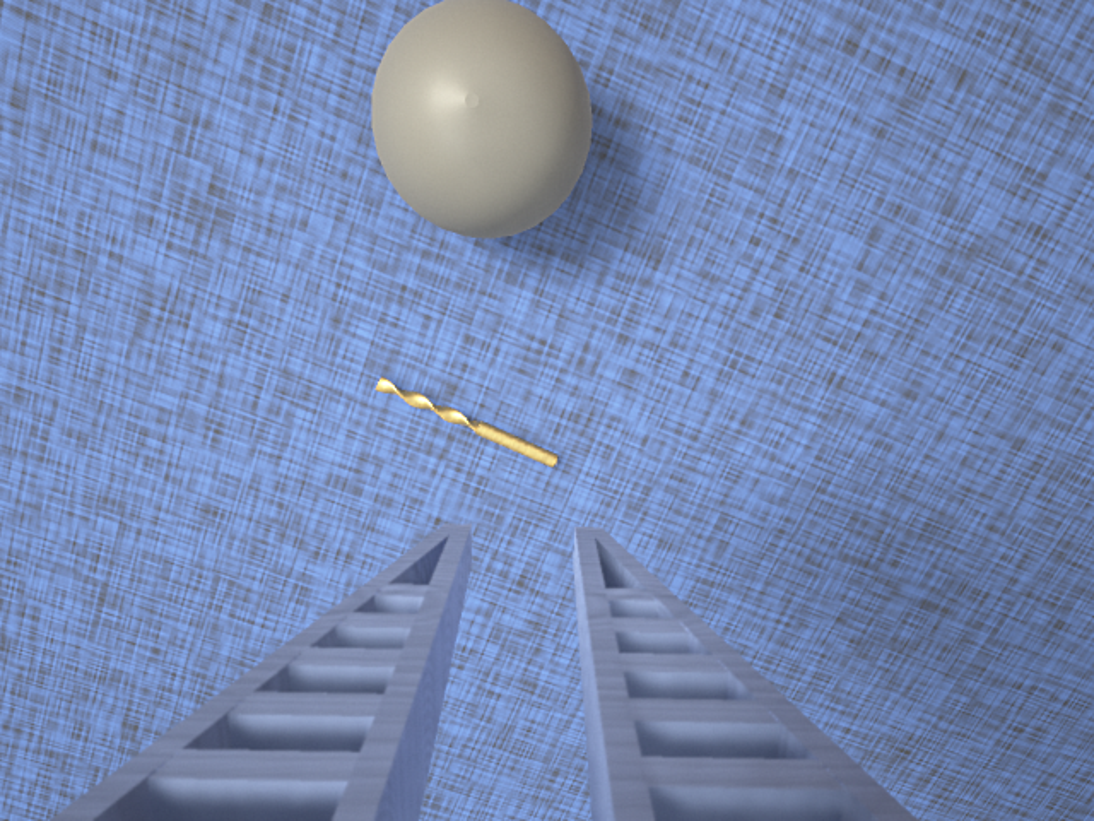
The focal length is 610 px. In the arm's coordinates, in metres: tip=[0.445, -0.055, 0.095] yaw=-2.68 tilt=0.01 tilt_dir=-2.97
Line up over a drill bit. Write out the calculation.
Drill bit: pixel (474, 425)
Where the gripper would land: (531, 400)
Gap right in the image ≈ -0.018 m
Gap up in the image ≈ -0.008 m
Image right, in the arm's axes = (cos(yaw), sin(yaw)) = (cos(-2.68), sin(-2.68)) = (-0.895, -0.445)
Image up, in the arm's axes = (-sin(yaw), cos(yaw)) = (0.445, -0.895)
Move = gap right * image right + gap up * image up = -0.018 * (-0.895, -0.445) + (-0.008) * (0.445, -0.895) = (0.013, 0.015) m
Goal = tip + move = (0.445, -0.055) + (0.013, 0.015) = (0.458, -0.040) m
Length of the move = sqrt(0.013^2 + 0.015^2) = 0.01985 m
Lined up to begin with (within 0.02 m)? 0.01985 < 0.02, so yes
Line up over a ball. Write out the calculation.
Ball: pixel (481, 117)
Where the gripper would land: (531, 400)
Gap right in the image ≈ -0.011 m
Gap up in the image ≈ 0.077 m
Image right, in the arm's axes = (cos(yaw), sin(yaw)) = (cos(-2.68), sin(-2.68)) = (-0.895, -0.445)
Image up, in the arm's axes = (-sin(yaw), cos(yaw)) = (0.445, -0.895)
Move = gap right * image right + gap up * image up = -0.011 * (-0.895, -0.445) + 0.077 * (0.445, -0.895) = (0.044, -0.064) m
Goal = tip + move = (0.445, -0.055) + (0.044, -0.064) = (0.489, -0.119) m
Length of the move = sqrt(0.044^2 + (-0.064)^2) = 0.078 m
Lined up to begin with (within 0.02 m)? 0.078 >= 0.02, so no
